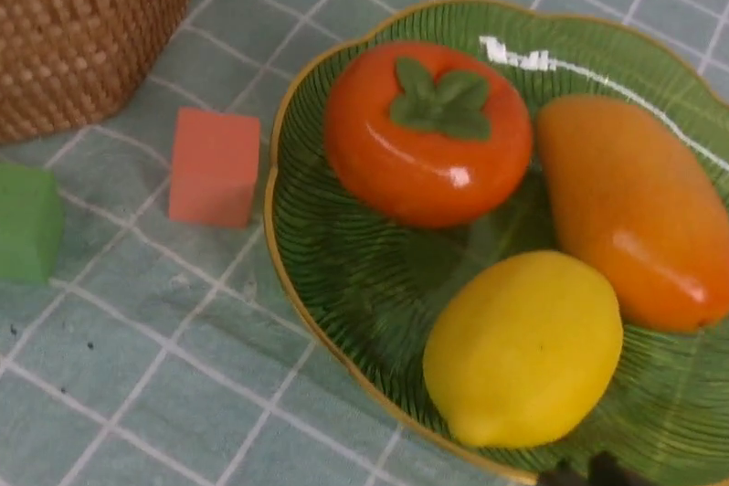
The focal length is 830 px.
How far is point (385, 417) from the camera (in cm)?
33.2
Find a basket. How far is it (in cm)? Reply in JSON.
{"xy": [2, 64], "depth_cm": 33.2}
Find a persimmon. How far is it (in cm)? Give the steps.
Position in the image: (428, 121)
Edges: (332, 88), (520, 182)
Size in the image = sqrt((520 - 332)^2 + (182 - 88)^2) = 210 px
True size ≈ 8.7 cm
Distance from the camera = focal length * true size / size in the image = 830 * 8.7 / 210 = 34.4 cm
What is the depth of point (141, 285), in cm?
34.8
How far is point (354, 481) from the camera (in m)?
0.317
